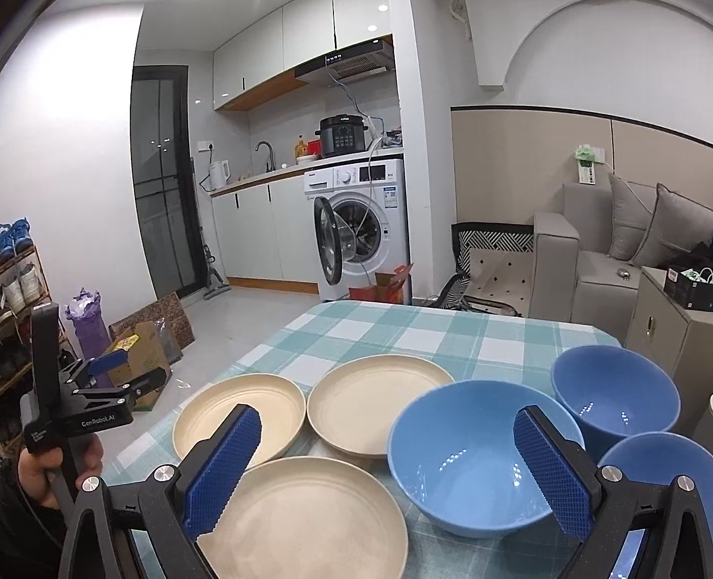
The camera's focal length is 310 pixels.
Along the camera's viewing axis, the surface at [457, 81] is 1622 millimetres out.
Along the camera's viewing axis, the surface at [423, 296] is 1687 millimetres out.
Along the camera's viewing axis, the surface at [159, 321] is 1454 millimetres out.
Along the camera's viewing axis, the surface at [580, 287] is 985 millimetres out.
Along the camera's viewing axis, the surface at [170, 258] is 2268 millimetres out.
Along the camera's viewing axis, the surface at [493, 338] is 516 millimetres out.
